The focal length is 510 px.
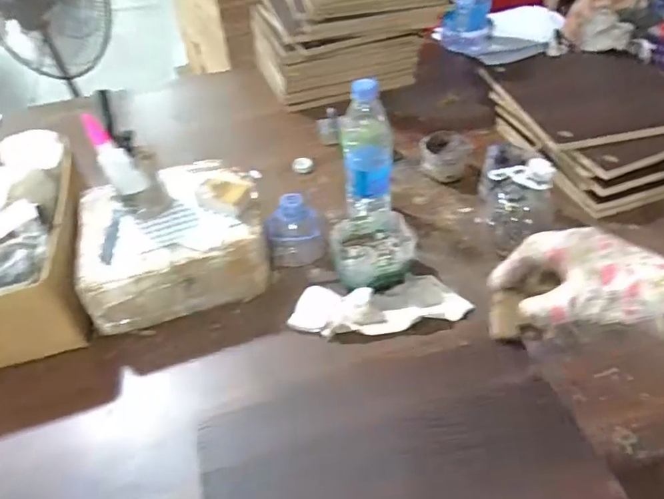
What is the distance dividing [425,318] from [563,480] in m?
0.294

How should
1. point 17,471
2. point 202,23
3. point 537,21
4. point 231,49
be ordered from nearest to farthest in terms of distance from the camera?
point 17,471
point 537,21
point 231,49
point 202,23

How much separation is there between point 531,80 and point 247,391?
78.8cm

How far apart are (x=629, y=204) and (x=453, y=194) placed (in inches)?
10.17

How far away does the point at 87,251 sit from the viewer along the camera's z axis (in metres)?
0.620

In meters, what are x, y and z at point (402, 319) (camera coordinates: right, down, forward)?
(0.087, 0.087, 0.626)

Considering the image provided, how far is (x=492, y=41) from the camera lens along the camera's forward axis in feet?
3.846

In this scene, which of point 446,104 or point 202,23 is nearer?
point 446,104

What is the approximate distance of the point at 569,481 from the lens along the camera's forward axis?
0.349 m

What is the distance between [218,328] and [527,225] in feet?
1.399

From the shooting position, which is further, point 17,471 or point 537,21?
point 537,21

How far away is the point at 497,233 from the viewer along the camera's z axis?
0.670m

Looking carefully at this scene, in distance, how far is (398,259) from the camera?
63.3 centimetres

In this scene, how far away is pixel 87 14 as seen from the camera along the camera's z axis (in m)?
1.373

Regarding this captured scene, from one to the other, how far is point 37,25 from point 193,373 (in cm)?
120.8

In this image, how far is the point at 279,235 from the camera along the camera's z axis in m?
0.695

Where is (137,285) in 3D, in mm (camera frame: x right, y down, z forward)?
(-225, 41, 585)

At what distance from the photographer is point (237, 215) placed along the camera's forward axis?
637 millimetres

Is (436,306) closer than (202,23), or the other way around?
(436,306)

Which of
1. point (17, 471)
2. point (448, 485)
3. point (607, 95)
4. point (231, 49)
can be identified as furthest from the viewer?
point (231, 49)

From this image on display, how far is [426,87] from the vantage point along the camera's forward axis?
3.450ft

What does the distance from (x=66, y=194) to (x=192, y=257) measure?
0.201m

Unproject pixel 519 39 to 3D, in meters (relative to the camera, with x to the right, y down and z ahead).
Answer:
(0.420, -0.471, 1.137)
